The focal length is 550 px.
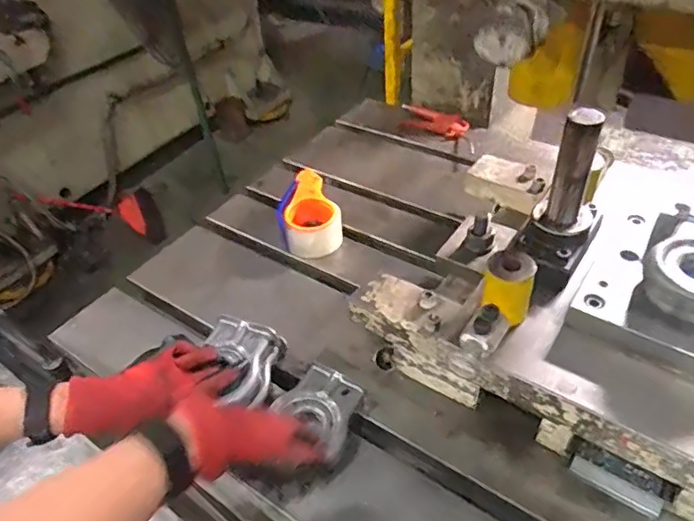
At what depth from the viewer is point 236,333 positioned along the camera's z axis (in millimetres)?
681

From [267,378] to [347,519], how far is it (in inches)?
7.32

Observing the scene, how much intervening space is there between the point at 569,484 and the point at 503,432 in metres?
0.082

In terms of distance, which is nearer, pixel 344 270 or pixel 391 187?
pixel 344 270

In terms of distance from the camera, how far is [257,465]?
441 millimetres

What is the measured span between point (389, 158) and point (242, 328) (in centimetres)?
59.1

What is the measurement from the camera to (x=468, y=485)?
0.609m

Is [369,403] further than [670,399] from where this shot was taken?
Yes

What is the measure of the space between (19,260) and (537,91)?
272.3cm

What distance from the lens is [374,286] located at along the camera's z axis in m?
0.695

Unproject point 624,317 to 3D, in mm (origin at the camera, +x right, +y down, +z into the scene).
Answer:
(293, 60, 588)

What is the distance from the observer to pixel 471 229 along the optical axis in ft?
2.472

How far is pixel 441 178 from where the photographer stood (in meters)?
1.022

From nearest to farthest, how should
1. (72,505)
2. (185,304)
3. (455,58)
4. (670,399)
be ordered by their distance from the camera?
1. (72,505)
2. (670,399)
3. (185,304)
4. (455,58)

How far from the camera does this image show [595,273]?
2.057 ft

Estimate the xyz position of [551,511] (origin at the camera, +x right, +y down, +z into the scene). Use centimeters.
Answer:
(21.3, 26.0, 57.7)

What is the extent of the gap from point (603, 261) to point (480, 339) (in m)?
0.193

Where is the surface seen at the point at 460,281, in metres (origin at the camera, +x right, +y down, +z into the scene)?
(0.152, 0.028, 0.741)

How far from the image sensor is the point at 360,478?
1.987 feet

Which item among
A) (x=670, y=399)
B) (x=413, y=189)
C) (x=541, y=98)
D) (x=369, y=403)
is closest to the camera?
(x=541, y=98)

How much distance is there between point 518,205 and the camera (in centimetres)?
83.2

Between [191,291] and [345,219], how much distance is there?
278 mm

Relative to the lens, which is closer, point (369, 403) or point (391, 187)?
point (369, 403)
